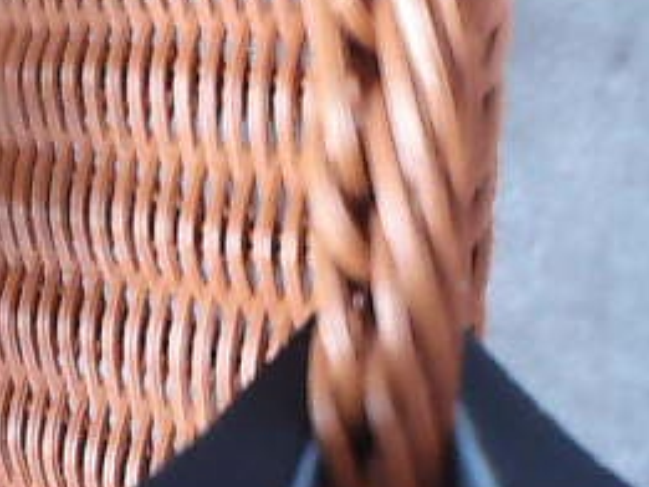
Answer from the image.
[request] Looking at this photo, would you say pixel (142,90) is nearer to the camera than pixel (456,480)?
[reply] no
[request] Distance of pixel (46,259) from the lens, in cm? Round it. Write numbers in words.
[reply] twenty centimetres
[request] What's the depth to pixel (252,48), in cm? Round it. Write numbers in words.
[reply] seventeen centimetres
